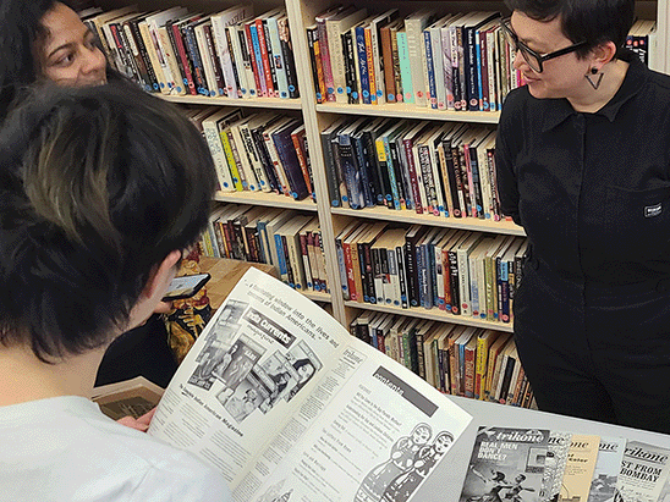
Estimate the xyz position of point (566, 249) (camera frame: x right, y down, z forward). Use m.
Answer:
(0.46, 0.00, 1.49)

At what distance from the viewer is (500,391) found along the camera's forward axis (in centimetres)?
248

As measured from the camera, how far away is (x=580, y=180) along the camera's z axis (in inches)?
56.6

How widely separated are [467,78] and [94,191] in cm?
156

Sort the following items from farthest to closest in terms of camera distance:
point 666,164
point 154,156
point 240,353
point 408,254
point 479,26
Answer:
point 408,254 > point 479,26 > point 666,164 > point 240,353 > point 154,156

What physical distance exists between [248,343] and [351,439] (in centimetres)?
20

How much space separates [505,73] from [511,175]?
1.61 feet

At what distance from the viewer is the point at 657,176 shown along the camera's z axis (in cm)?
138

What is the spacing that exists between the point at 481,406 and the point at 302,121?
1279mm

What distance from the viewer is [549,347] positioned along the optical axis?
164 cm

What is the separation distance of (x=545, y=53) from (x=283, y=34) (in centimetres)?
108

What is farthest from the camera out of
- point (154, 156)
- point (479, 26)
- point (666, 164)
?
point (479, 26)

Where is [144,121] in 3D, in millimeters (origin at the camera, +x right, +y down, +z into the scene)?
(-177, -122, 738)

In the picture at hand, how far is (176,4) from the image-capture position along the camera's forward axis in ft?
8.72

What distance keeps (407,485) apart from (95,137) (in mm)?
568

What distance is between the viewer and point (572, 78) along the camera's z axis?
136 cm

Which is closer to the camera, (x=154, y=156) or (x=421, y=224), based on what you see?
(x=154, y=156)

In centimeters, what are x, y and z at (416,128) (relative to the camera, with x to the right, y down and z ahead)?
(25, -37, 230)

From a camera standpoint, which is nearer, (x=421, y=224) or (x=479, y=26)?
(x=479, y=26)

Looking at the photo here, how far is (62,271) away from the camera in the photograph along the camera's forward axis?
2.39 feet

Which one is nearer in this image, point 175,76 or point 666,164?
point 666,164

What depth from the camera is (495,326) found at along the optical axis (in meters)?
2.39

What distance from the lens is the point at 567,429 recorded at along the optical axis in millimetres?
1380
